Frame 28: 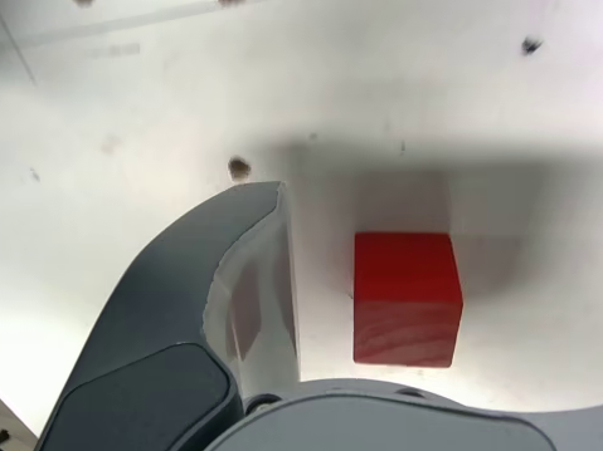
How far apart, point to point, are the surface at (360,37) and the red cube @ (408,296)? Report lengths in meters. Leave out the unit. 0.092
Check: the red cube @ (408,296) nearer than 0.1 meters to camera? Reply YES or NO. NO
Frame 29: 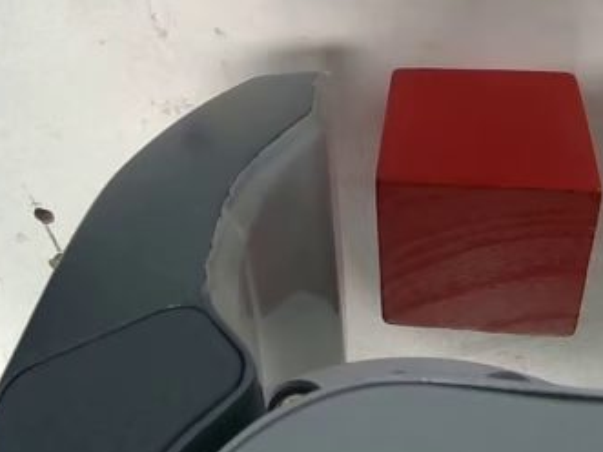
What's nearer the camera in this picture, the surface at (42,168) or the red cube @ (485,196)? red cube @ (485,196)
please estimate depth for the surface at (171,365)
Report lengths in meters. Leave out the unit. 0.073
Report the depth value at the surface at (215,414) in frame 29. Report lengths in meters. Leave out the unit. 0.068
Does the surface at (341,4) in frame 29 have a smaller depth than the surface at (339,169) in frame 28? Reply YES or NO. YES
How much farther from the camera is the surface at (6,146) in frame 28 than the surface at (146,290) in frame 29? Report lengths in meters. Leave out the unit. 0.121
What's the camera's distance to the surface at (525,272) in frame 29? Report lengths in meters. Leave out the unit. 0.129
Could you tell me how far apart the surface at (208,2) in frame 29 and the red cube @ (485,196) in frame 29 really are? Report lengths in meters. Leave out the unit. 0.075
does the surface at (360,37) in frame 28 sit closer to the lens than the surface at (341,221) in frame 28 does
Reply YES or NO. YES
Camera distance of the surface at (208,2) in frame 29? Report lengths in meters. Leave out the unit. 0.152
